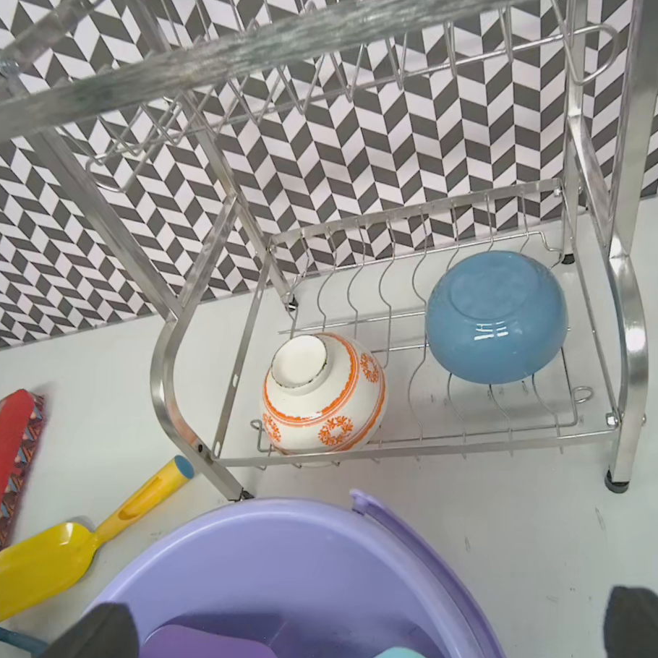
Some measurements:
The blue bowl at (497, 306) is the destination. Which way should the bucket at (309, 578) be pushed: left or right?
right
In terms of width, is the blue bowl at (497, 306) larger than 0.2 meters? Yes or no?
no
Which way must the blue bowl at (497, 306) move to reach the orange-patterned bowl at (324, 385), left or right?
left
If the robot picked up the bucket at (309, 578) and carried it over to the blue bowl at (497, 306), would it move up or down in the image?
up
